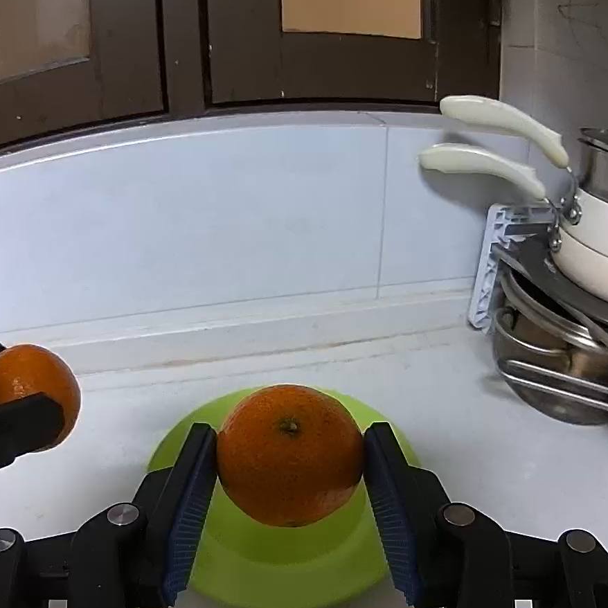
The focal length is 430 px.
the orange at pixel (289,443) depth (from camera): 4.1 inches
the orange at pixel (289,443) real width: 1.5 inches
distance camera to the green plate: 10.4 inches
